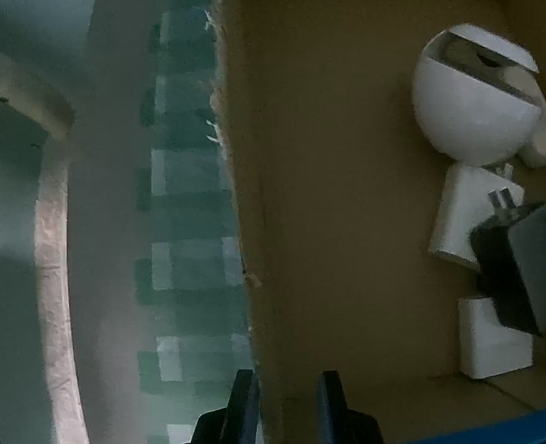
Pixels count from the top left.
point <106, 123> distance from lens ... 24.3 cm.
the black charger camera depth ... 16.1 cm.
